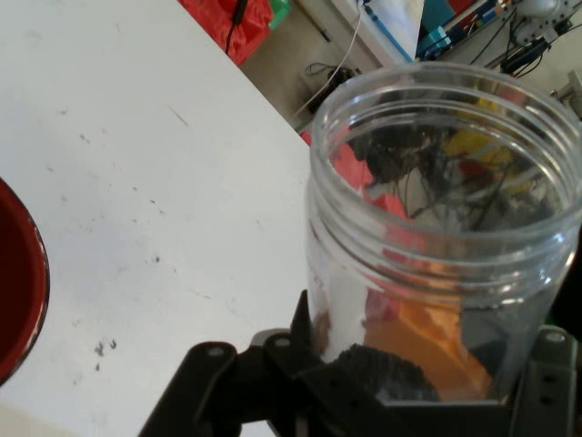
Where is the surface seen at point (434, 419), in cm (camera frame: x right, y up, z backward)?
(2.8, -3.9, -10.8)

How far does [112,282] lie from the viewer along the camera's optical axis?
0.391 meters

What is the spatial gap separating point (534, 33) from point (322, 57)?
2.721 ft

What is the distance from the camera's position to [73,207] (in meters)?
0.398

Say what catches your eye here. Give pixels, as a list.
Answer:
- jar (436, 237)

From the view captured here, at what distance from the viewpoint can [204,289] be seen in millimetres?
453

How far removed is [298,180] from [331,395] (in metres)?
0.549

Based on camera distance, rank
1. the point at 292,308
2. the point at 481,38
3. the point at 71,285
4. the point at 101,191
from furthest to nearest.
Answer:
the point at 481,38 > the point at 292,308 > the point at 101,191 > the point at 71,285

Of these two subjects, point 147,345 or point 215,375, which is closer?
point 215,375

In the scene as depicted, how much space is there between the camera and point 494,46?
1741 mm

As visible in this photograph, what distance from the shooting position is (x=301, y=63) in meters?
2.061

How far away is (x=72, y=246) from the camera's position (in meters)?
0.381

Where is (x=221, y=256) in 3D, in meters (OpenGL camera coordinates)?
(-0.062, -0.034, -0.486)

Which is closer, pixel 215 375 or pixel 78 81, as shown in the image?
pixel 215 375

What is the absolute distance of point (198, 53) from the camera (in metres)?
0.621

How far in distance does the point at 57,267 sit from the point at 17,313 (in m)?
0.089

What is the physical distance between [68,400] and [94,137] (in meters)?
0.209

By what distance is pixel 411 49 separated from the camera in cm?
125.0
